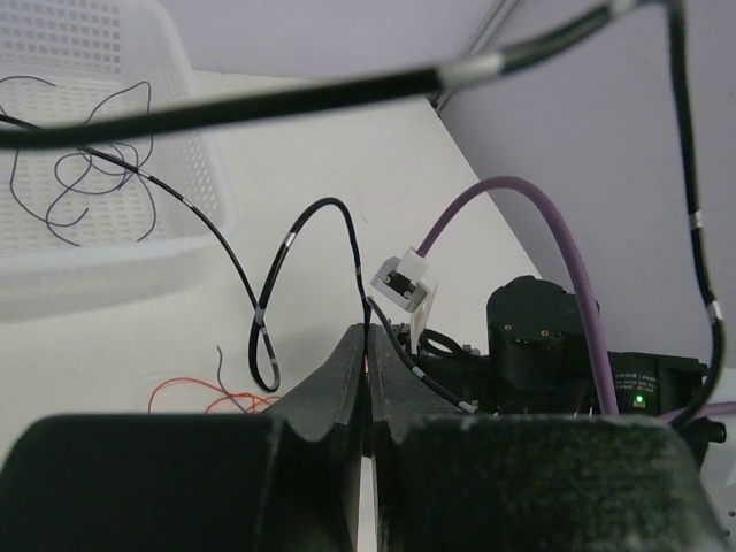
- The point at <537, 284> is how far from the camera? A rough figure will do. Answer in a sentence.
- The z-distance from the camera to the point at <537, 284> is 30 centimeters.
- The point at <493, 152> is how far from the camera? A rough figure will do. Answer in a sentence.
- The z-distance from the camera to the point at <493, 152> is 88 centimeters.
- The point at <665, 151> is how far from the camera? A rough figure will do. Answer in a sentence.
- The z-distance from the camera to the point at <665, 151> is 64 centimeters.
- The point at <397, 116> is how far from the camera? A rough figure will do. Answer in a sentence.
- The z-distance from the camera to the point at <397, 116> is 82 centimeters.
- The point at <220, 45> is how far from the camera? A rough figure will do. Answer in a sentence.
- The z-distance from the camera to the point at <220, 45> is 64 centimeters.
